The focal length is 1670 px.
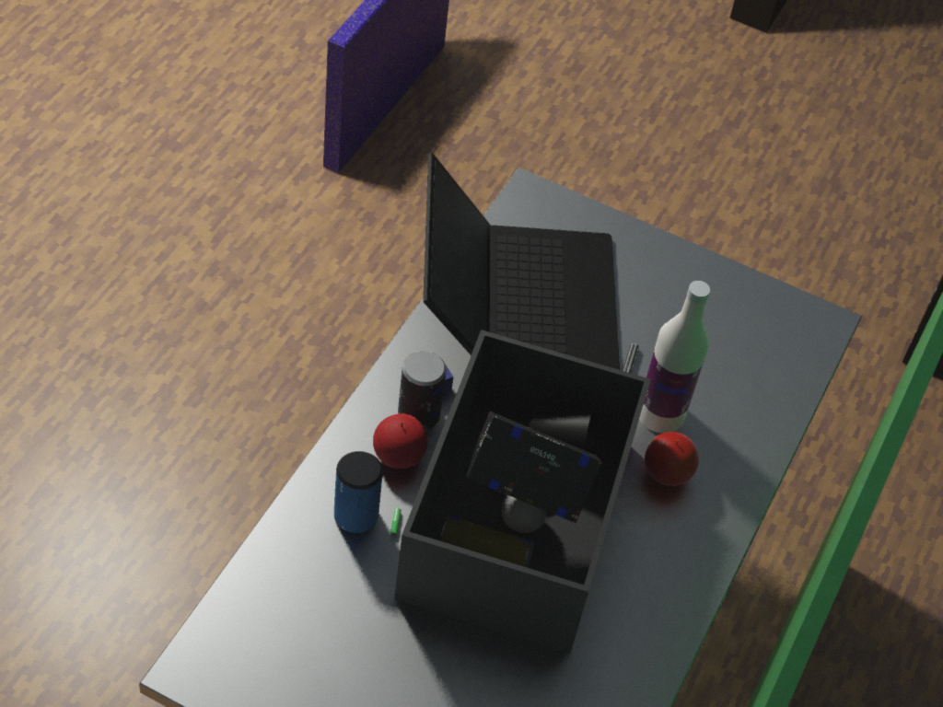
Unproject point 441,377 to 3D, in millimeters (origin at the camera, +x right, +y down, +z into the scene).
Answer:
(-44, 36, 2472)

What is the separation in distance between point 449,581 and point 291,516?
286 mm

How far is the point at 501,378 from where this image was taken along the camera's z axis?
2.531 m

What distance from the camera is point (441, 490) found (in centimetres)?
248.8

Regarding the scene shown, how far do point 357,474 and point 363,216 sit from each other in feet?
4.814

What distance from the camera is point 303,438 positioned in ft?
10.958

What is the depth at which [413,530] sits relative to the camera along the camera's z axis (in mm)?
2289

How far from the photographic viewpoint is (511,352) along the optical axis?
2.477 metres

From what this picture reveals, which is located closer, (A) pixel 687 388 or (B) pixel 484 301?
(A) pixel 687 388

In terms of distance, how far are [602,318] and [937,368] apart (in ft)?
3.821

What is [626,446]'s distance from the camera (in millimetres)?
2362

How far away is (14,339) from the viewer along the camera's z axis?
3426 millimetres

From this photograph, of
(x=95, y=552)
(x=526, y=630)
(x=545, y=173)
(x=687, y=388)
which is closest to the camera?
(x=526, y=630)

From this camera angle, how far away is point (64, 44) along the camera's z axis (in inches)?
157.09

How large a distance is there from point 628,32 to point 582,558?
2109mm

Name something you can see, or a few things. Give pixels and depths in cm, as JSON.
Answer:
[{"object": "box", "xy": [532, 467], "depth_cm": 234.4}, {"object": "can", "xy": [357, 492], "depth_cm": 234.2}]

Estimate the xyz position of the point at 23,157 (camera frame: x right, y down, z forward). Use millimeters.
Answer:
(-1005, -439, 3747)

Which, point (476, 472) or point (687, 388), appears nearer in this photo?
point (476, 472)
